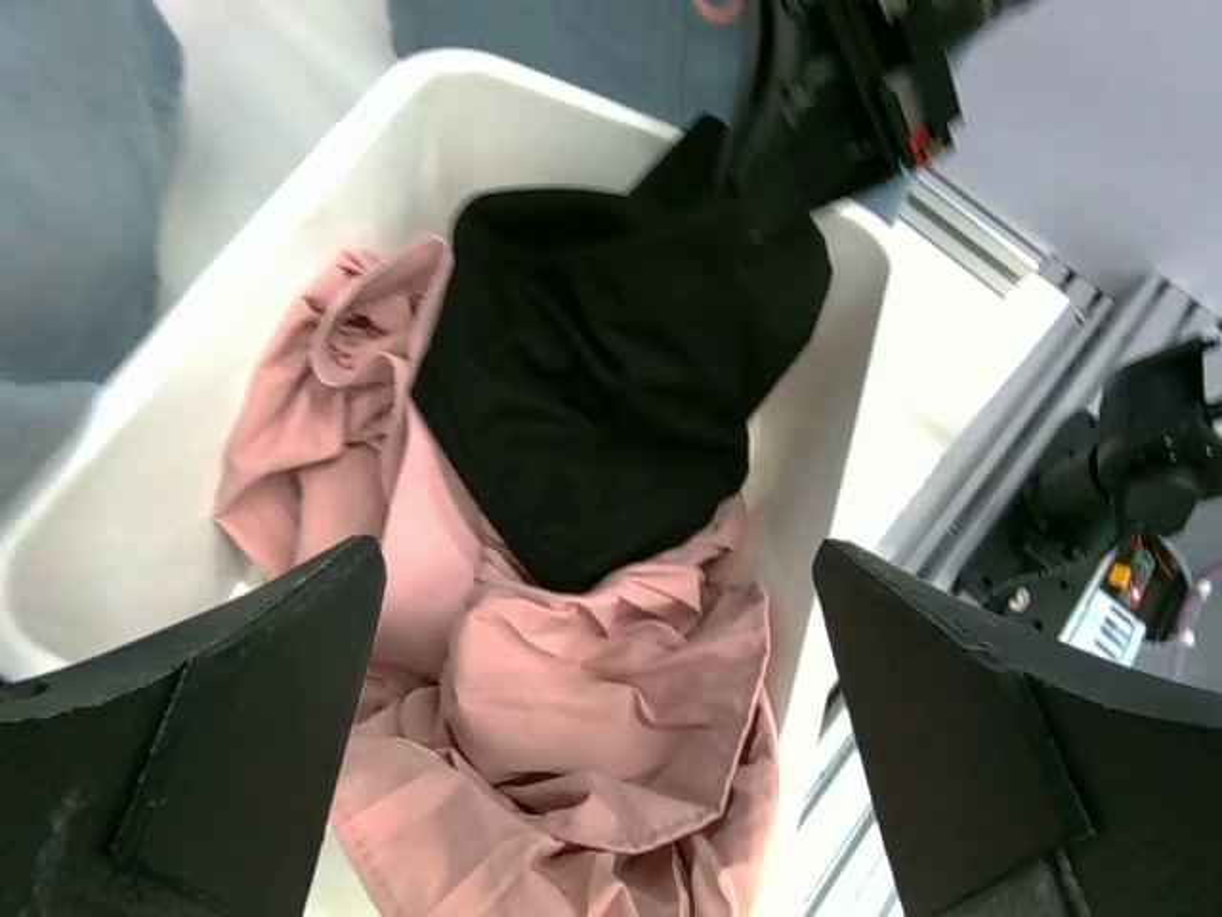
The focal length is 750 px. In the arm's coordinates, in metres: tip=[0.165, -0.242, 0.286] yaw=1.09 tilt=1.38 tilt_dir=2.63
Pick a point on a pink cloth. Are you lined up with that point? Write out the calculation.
Pink cloth: at (575, 726)
Where the gripper would land, going straight down: (533, 712)
Offset right in the picture ≈ 0.018 m
Offset up in the picture ≈ -0.003 m
Picture right, in the arm's axes = (cos(yaw), sin(yaw)) = (cos(1.09), sin(1.09)) = (0.462, 0.887)
Picture up, in the arm's axes = (-sin(yaw), cos(yaw)) = (-0.887, 0.462)
Move = offset right * picture right + offset up * picture up = 0.018 * (0.462, 0.887) + (-0.003) * (-0.887, 0.462) = (0.011, 0.015) m
New position = tip + move = (0.165, -0.242) + (0.011, 0.015) = (0.176, -0.227) m
Length of the move = sqrt(0.011^2 + 0.015^2) = 0.019 m
Lined up (within 0.02 m)? 0.019 < 0.02, so yes
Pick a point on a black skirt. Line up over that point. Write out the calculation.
Black skirt: at (611, 365)
Where the gripper would land, going straight down: (533, 712)
Offset right in the picture ≈ 0.024 m
Offset up in the picture ≈ 0.149 m
Picture right, in the arm's axes = (cos(yaw), sin(yaw)) = (cos(1.09), sin(1.09)) = (0.462, 0.887)
Picture up, in the arm's axes = (-sin(yaw), cos(yaw)) = (-0.887, 0.462)
Move = offset right * picture right + offset up * picture up = 0.024 * (0.462, 0.887) + 0.149 * (-0.887, 0.462) = (-0.121, 0.090) m
New position = tip + move = (0.165, -0.242) + (-0.121, 0.090) = (0.044, -0.152) m
Length of the move = sqrt((-0.121)^2 + 0.090^2) = 0.151 m
Lined up before moving (within 0.02 m)? 0.151 >= 0.02, so no
